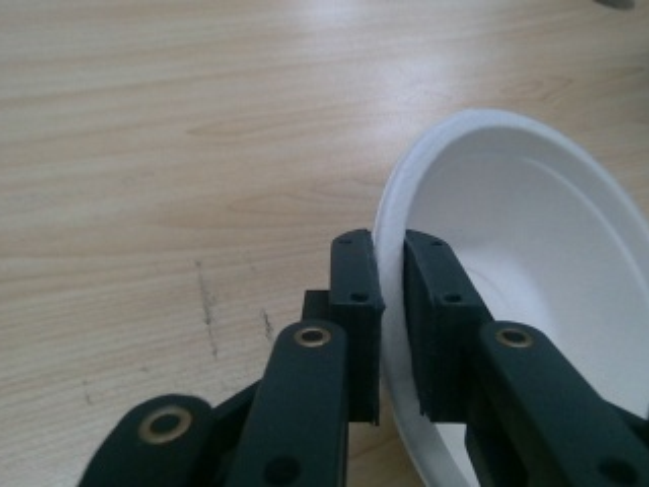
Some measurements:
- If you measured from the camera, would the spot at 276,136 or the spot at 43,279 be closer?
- the spot at 43,279
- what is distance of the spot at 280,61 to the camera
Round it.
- 27 cm
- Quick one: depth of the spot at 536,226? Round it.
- 19 cm
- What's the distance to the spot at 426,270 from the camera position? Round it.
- 9 cm
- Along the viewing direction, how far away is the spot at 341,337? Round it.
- 7 cm
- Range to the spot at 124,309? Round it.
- 17 cm
